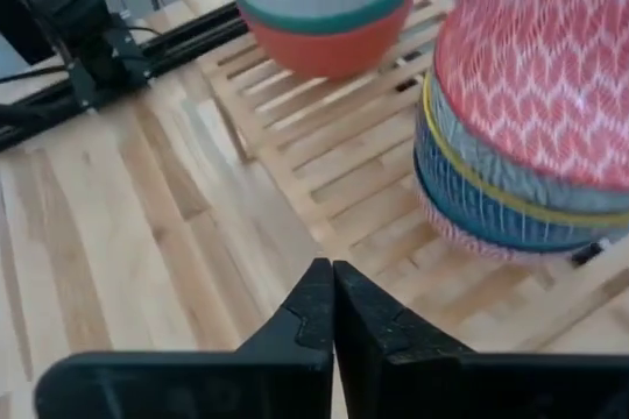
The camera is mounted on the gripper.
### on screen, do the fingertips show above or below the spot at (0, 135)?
below

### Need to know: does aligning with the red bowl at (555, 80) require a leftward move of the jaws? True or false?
false

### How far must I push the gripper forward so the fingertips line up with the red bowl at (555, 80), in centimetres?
6.2

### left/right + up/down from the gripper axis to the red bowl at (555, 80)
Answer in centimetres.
9.1 to the right, 5.2 up

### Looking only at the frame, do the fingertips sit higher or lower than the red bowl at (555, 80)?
lower

